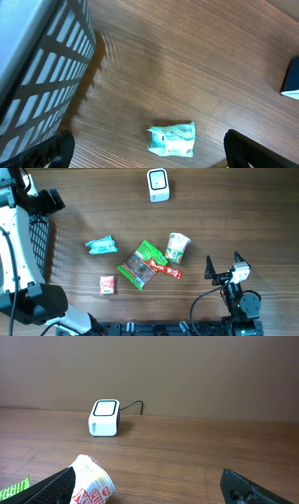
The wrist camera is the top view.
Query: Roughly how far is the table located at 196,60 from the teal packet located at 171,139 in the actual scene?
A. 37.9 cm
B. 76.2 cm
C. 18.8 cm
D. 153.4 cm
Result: C.
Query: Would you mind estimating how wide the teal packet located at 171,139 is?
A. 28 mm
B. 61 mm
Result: B.
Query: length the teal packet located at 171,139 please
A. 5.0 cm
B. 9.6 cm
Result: B.
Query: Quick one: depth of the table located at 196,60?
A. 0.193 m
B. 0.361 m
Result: B.
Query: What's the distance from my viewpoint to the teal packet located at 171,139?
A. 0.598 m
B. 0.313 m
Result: B.
